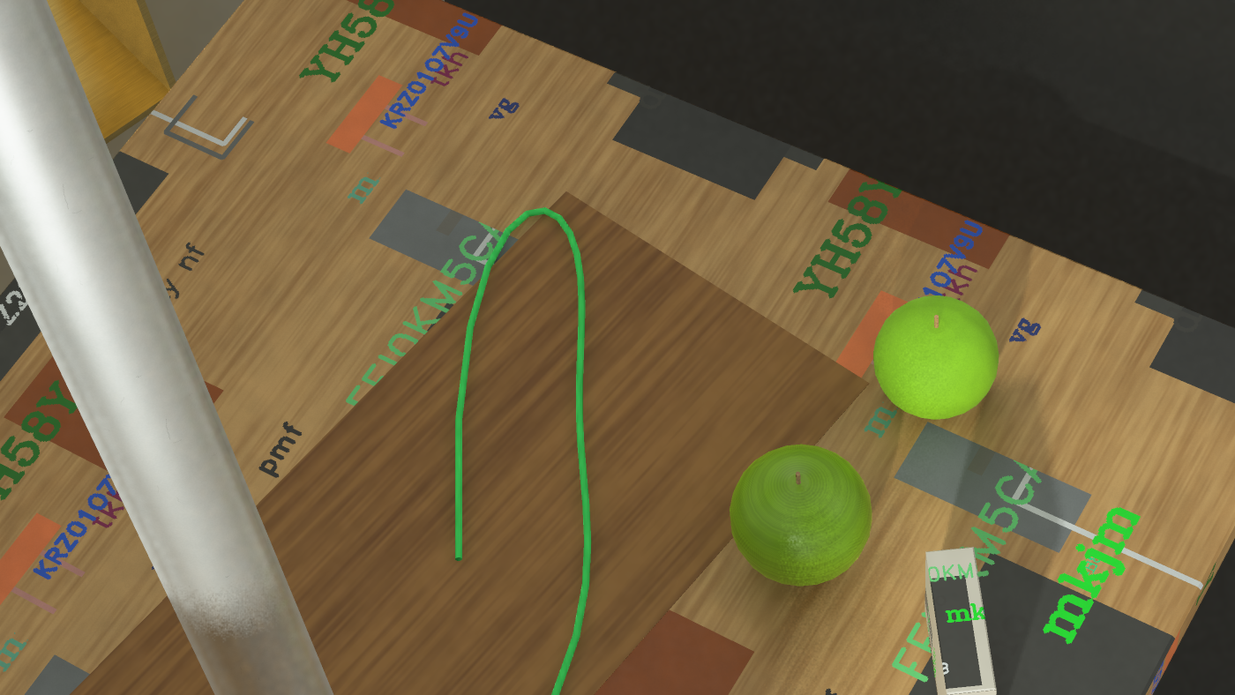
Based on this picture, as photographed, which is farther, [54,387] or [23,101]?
[54,387]

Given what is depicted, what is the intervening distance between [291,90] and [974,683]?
2.089 feet

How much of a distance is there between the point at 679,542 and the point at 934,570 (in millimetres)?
171

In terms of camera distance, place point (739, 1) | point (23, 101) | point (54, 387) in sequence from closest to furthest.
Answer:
point (23, 101) < point (54, 387) < point (739, 1)

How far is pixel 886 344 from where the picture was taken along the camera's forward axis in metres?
1.492

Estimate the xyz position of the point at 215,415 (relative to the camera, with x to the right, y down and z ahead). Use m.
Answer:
(-0.171, 0.029, 1.101)

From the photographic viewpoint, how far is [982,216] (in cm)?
186.7

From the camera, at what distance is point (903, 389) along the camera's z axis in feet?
4.876

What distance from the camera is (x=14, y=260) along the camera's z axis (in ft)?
3.256

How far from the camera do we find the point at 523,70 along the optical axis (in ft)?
5.567

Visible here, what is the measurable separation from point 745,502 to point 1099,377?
243 millimetres

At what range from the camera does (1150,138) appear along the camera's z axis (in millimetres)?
1690

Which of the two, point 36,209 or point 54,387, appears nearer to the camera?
point 36,209

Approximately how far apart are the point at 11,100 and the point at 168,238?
73.2 cm

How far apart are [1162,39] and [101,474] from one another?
2.311 ft

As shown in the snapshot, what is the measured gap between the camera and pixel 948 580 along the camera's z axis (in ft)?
4.553

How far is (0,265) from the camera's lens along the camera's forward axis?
281.7 centimetres

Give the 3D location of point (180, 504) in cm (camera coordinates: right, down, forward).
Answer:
(-18.7, 6.7, 110.3)

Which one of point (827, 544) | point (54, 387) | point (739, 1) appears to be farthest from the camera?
point (739, 1)

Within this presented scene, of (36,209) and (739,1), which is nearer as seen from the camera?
(36,209)

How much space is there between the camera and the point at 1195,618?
2.170 m

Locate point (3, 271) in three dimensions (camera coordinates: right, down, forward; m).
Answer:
(-0.667, -0.083, 2.812)

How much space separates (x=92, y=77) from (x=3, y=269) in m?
0.264
